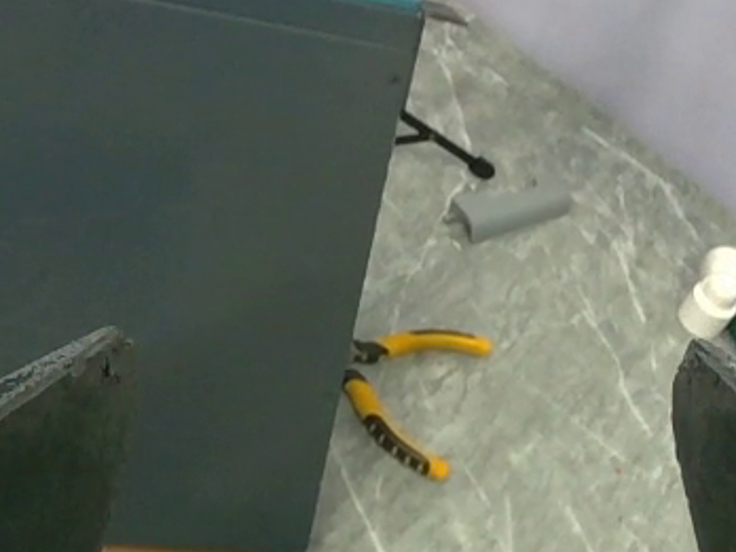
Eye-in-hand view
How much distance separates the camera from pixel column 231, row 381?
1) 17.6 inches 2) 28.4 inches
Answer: 1
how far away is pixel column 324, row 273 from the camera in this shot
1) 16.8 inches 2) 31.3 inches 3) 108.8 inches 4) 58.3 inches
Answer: 1
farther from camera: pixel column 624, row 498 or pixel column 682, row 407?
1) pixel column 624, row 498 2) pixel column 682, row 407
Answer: 1
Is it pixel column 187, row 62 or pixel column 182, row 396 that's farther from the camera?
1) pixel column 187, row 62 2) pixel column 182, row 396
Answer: 2
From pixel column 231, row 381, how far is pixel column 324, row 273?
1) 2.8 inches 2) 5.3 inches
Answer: 1
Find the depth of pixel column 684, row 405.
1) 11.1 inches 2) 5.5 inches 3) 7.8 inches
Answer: 2
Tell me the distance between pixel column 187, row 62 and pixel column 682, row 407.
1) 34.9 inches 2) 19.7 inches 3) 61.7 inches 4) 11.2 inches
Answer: 4
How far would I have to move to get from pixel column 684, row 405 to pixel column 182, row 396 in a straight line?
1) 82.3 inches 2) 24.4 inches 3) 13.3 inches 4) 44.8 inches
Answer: 3
